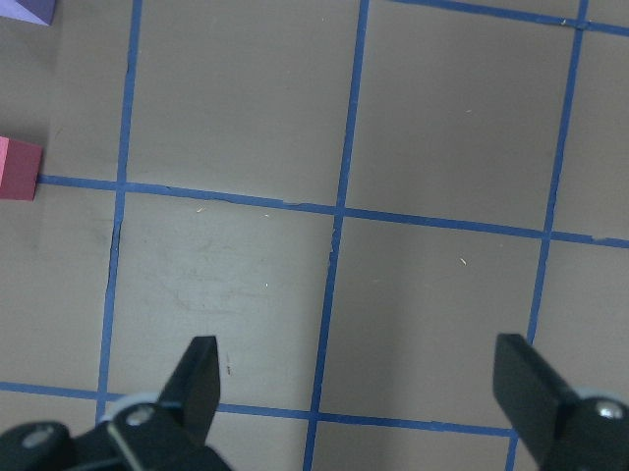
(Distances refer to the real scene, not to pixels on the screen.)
Report the point-to-point distance between pixel (239, 357) and pixel (485, 338).
Answer: 28.3 cm
Report the point-to-point distance between pixel (556, 71) and pixel (131, 65).
Answer: 46.6 cm
Report the point-to-point distance between pixel (390, 189) and pixel (45, 237).
Answer: 38.3 cm
How far from the camera would you say pixel (485, 338) is?
Answer: 53.1 cm
How far is pixel (45, 237) from me, looking through this camera?
Answer: 50.1 cm
Distance of pixel (131, 65) from the lens?
Answer: 49.0 cm
Depth of pixel (390, 189) from the viewer?
Answer: 51.3 cm
